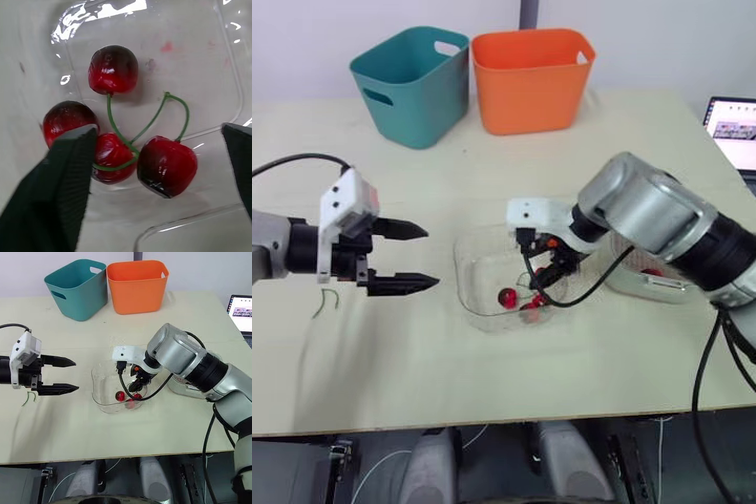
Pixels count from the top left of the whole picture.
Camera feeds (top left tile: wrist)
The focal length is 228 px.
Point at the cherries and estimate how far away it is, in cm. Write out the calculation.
Position in the image: (167, 164)
Edge pixels: (140, 151), (191, 181)
Apparent span = √((191 - 140)² + (181 - 151)²) = 59 px
Physical span ≈ 3.1 cm
Depth = focal length × physical span / apparent span = 228 × 3.1 / 59 = 12.0 cm
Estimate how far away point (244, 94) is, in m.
0.149
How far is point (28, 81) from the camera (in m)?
0.156
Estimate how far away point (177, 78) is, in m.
0.151
